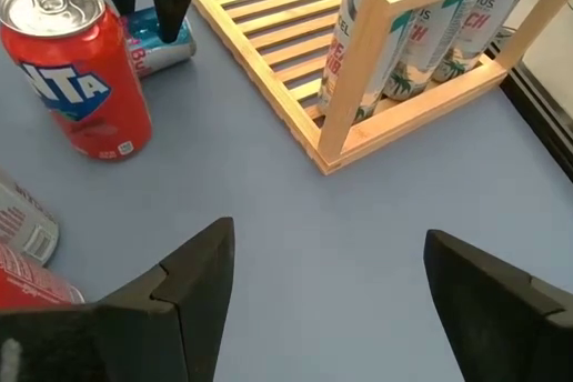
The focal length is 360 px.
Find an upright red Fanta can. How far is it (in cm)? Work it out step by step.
Location: (78, 77)
Edges: (34, 89), (126, 38)
Apparent span = √((126 - 34)² + (89 - 38)²) = 105 px
Real span ≈ 6.5 cm
Distance from the camera = focal length × real span / apparent span = 360 × 6.5 / 105 = 22.3 cm
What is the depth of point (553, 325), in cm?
6.7
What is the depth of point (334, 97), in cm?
25.5
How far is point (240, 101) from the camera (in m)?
0.350
